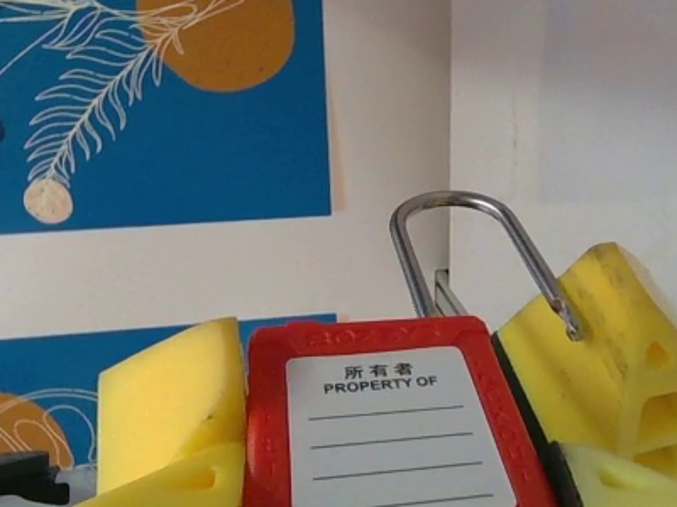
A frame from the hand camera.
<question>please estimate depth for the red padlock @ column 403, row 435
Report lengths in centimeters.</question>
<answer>8.4 cm</answer>
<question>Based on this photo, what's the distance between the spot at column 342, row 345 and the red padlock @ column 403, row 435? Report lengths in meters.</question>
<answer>0.018 m</answer>
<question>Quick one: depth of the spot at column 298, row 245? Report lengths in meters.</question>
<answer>0.775 m</answer>
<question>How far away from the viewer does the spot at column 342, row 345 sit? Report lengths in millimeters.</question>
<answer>97 mm</answer>
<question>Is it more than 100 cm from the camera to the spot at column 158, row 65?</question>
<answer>nope</answer>
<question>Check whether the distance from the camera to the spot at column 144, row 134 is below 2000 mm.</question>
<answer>yep</answer>
